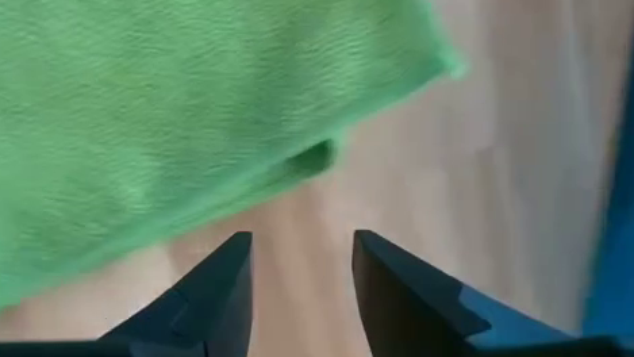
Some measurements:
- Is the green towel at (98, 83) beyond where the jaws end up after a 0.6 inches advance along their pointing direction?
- yes
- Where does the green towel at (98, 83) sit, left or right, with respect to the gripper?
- left
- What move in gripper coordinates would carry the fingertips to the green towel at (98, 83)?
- 2.3 inches left, 1.4 inches up and 1.4 inches forward
